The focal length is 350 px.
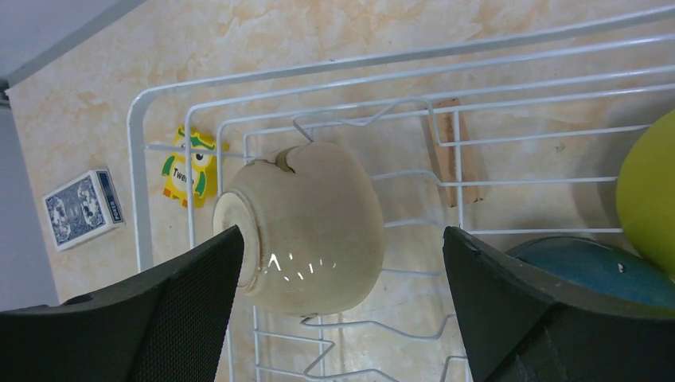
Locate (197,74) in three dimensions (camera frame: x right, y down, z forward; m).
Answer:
(-0.141, -0.112, 0.330)

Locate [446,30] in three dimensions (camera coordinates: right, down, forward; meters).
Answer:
(0.077, -0.120, 0.255)

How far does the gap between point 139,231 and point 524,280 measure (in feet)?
0.696

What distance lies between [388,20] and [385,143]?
0.317ft

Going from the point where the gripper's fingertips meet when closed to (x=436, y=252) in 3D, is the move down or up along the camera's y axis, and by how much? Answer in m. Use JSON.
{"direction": "down", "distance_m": 0.028}

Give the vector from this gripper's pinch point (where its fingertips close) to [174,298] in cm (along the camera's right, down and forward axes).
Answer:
(-4.3, 0.8, -6.1)

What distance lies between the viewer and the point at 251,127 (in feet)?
1.026

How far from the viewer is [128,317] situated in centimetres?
6.9

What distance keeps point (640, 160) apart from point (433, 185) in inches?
4.82

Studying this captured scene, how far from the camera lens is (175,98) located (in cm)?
33.9

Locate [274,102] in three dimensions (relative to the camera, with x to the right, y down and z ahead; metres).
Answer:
(-0.061, -0.079, 0.305)

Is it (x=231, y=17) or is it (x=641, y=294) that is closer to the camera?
(x=641, y=294)

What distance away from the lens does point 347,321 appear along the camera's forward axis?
0.956 ft

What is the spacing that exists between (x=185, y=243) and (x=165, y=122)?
0.123 m

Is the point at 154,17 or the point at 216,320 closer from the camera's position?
the point at 216,320

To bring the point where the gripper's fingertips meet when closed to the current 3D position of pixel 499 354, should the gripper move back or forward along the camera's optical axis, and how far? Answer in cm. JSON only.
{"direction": "back", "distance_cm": 5.3}

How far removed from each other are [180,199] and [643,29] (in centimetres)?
37.7

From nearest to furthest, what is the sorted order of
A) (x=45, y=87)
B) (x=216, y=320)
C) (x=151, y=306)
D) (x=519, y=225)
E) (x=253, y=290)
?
(x=151, y=306) < (x=216, y=320) < (x=253, y=290) < (x=519, y=225) < (x=45, y=87)

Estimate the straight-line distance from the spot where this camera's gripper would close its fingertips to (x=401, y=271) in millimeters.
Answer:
139

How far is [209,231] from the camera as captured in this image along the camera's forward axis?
33.3 cm

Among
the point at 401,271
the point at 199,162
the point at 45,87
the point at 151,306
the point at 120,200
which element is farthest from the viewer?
the point at 45,87

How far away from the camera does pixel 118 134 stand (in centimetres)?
36.7

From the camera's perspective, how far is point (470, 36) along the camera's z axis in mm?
250

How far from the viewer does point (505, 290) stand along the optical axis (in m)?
0.093

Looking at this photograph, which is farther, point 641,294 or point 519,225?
point 519,225

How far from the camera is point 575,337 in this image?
0.065 metres

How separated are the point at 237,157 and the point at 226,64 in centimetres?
8.8
